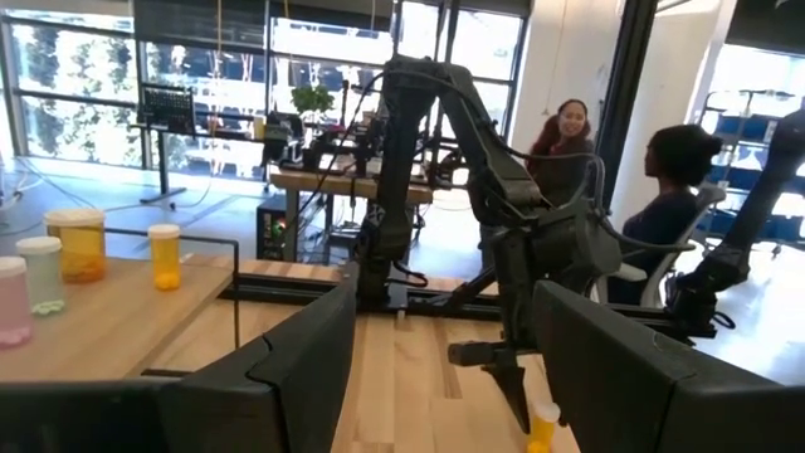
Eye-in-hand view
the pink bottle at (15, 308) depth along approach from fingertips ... 155 millimetres
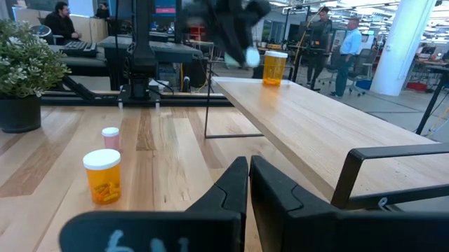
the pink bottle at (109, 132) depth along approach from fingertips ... 266 millimetres
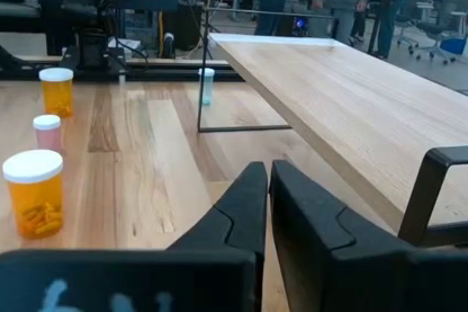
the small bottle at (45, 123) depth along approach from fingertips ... 267 millimetres
